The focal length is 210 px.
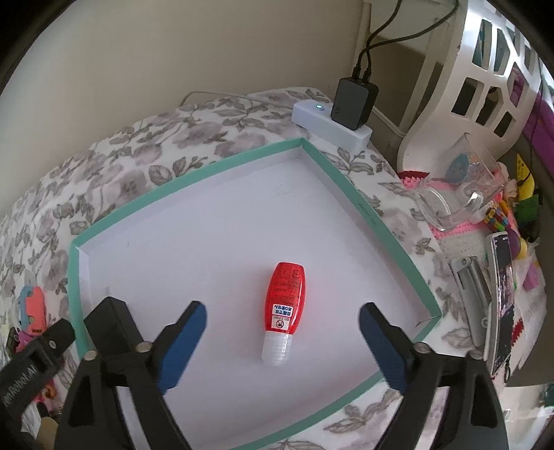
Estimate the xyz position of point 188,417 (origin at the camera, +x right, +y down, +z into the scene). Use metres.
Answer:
(-0.073, 0.137, 0.115)

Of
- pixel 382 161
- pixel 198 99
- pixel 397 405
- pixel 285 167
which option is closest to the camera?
pixel 397 405

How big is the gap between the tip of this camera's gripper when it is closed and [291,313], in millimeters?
17

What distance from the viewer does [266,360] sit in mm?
131

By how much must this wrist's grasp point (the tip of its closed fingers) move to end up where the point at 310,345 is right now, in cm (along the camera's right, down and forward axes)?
(2.2, 4.1, 2.0)

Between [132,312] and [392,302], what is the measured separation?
233 millimetres

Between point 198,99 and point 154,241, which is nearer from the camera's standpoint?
point 154,241

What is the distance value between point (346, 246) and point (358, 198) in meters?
0.05

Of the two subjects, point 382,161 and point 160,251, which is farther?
point 382,161

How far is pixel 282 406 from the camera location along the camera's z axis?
12.6 cm

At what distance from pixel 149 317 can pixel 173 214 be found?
0.10 metres

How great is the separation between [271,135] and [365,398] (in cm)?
31.6

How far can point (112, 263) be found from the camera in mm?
169

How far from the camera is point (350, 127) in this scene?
23.7 cm

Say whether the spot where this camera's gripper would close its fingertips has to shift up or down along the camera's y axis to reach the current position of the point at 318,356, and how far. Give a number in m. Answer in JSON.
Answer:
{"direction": "down", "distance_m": 0.049}

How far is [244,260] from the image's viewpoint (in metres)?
0.18

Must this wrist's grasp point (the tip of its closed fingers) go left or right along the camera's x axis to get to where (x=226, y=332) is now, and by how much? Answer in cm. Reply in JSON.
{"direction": "left", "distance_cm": 4.3}

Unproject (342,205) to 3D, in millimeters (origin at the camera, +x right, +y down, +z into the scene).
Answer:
(64, -39, 209)

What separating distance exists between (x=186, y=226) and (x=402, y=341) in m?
0.19

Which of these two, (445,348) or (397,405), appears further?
(445,348)

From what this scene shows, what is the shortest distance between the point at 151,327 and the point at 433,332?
0.26 metres

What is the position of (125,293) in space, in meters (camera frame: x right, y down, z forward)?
(-0.145, 0.046, 0.157)

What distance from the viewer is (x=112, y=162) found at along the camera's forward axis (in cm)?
24.1

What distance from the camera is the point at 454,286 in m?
0.18

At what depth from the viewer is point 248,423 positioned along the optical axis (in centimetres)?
11.8

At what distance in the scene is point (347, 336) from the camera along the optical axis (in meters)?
0.15

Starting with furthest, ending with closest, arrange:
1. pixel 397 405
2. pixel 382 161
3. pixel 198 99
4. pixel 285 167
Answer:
pixel 198 99 → pixel 382 161 → pixel 285 167 → pixel 397 405
